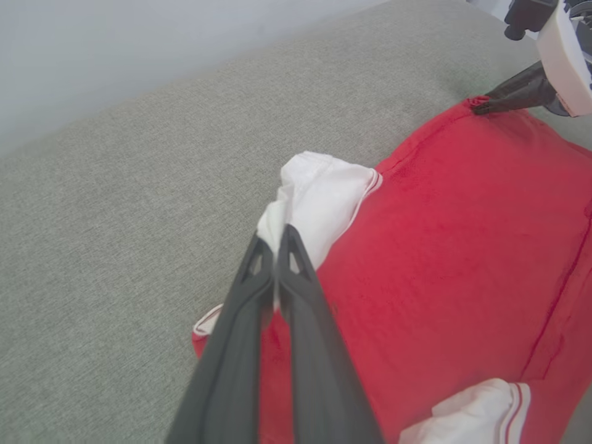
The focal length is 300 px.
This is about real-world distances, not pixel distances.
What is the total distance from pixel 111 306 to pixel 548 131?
1.545ft

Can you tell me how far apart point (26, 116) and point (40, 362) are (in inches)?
15.99

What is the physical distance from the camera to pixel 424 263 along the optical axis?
0.804 ft

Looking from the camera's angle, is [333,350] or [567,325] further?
[567,325]

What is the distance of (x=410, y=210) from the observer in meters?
0.267

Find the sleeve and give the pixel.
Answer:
(323, 197)

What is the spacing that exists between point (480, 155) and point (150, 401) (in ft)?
1.163

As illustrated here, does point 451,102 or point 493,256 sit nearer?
point 493,256

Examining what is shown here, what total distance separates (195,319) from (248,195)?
10.6 cm

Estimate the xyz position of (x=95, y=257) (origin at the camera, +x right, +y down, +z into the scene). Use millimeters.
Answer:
(-150, 27, 222)

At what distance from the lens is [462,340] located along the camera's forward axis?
0.221m

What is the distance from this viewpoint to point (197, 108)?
1.021 feet

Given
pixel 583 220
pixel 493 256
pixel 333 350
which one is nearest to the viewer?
pixel 333 350

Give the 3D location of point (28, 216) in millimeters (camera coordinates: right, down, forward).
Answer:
(-217, -4, 235)

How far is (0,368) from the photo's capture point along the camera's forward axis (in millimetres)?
181

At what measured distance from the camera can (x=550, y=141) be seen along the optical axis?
1.090 feet

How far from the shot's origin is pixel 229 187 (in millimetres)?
260

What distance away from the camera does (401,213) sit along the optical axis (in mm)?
265
